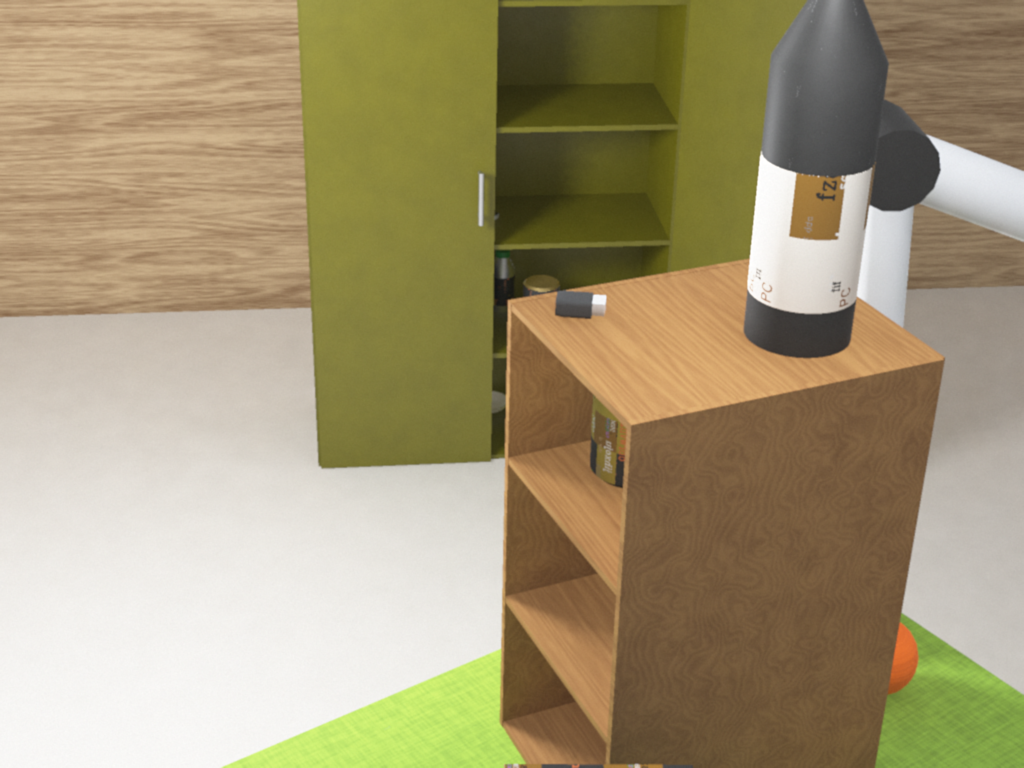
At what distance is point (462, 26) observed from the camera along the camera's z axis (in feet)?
9.360

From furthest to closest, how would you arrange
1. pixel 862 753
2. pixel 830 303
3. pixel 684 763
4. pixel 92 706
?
1. pixel 92 706
2. pixel 862 753
3. pixel 684 763
4. pixel 830 303

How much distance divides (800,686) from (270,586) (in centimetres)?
168.6

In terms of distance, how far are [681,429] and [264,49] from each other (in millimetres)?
2647

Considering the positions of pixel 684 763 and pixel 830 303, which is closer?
pixel 830 303

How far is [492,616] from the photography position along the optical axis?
9.324ft

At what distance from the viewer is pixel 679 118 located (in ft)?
9.842

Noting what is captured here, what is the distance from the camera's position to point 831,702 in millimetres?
1404

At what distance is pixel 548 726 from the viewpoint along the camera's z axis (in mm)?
1558

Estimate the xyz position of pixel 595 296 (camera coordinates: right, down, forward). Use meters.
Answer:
(0.070, -0.074, 1.324)

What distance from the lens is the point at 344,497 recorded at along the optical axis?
3.178 m

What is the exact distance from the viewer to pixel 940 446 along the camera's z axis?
3401 mm

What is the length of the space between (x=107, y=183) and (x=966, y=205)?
8.716ft

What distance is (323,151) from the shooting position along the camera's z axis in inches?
115.64

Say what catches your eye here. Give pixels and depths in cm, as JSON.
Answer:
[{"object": "plug", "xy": [579, 304], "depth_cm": 131.0}]

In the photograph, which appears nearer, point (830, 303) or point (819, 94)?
point (819, 94)

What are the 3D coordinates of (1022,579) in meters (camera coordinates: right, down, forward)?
(0.964, 0.369, 2.975)

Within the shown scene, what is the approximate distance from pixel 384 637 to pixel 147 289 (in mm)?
1442
